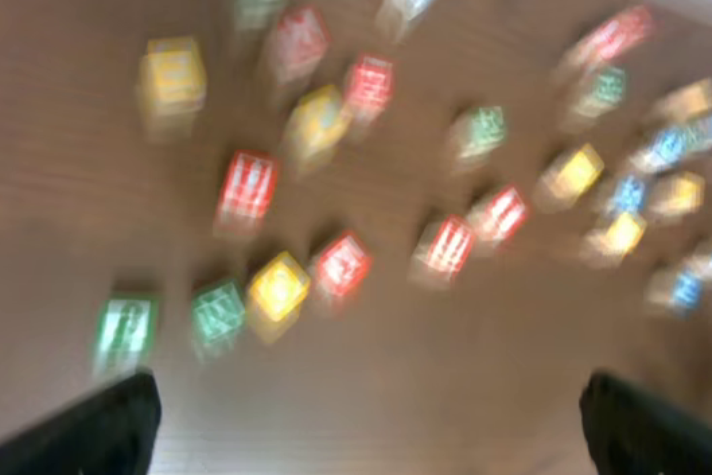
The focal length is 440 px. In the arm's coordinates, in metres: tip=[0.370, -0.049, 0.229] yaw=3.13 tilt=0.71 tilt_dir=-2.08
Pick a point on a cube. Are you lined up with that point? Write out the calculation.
Cube: at (251, 178)
Where the gripper would land if lowered vertically: (238, 332)
Error right in the picture ≈ -0.001 m
Error up in the picture ≈ 0.104 m
Picture right, in the arm's axes = (cos(yaw), sin(yaw)) = (cos(3.13), sin(3.13)) = (-1.000, 0.012)
Picture up, in the arm's axes = (-sin(yaw), cos(yaw)) = (-0.012, -1.000)
Move = error right * picture right + error up * picture up = -0.001 * (-1.000, 0.012) + 0.104 * (-0.012, -1.000) = (0.000, -0.104) m
Goal = tip + move = (0.370, -0.049) + (0.000, -0.104) = (0.370, -0.153) m
Length of the move = sqrt(0.000^2 + (-0.104)^2) = 0.104 m
Lined up (within 0.02 m)? 0.104 >= 0.02, so no
